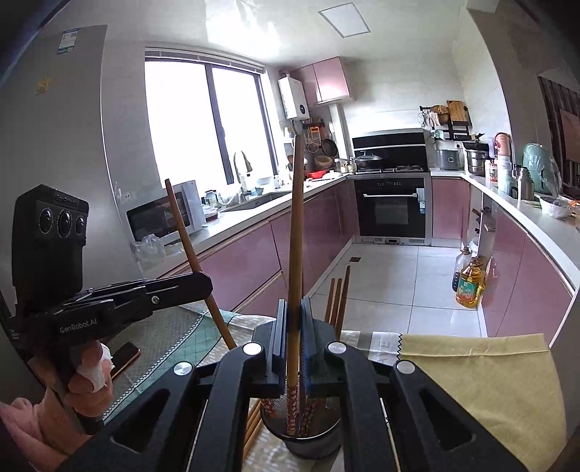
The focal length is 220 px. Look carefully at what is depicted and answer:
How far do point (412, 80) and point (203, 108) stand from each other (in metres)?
2.337

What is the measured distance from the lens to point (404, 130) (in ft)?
6.712

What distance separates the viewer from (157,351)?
15.95 inches

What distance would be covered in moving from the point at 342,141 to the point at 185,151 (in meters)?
1.940

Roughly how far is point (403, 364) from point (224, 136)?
6.780ft

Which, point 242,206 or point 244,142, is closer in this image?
point 242,206

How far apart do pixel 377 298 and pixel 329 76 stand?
2.485 metres

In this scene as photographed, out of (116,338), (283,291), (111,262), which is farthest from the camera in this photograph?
(283,291)

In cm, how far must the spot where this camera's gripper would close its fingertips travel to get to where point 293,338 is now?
2.2

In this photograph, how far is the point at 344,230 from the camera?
2287 mm

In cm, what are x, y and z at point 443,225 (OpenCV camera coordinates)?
(157.1, -26.6, 191.0)

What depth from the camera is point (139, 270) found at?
22.57 inches

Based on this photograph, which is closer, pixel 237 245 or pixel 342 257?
pixel 237 245

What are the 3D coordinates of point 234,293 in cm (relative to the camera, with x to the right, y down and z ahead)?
(-27.1, 20.0, 102.4)

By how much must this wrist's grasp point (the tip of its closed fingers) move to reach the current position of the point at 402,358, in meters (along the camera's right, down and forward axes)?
(0.174, 0.133, 0.162)

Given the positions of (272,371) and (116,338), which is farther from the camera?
(116,338)

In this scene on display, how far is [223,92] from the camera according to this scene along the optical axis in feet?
5.385

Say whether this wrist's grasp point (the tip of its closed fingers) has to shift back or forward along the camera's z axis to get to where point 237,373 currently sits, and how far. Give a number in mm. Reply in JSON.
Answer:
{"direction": "back", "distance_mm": 63}

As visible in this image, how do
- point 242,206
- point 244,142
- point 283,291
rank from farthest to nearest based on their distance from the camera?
point 244,142 → point 242,206 → point 283,291

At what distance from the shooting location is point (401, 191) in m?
2.007

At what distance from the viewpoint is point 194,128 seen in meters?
1.455

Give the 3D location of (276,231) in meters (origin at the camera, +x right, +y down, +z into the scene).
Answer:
(-0.088, -0.116, 1.297)

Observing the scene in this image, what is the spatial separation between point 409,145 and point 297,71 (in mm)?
1670

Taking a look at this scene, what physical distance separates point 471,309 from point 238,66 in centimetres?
292.6

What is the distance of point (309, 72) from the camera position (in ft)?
6.883

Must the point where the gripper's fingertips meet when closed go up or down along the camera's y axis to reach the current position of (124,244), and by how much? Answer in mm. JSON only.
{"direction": "up", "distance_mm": 55}

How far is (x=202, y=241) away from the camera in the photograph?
85.9 cm
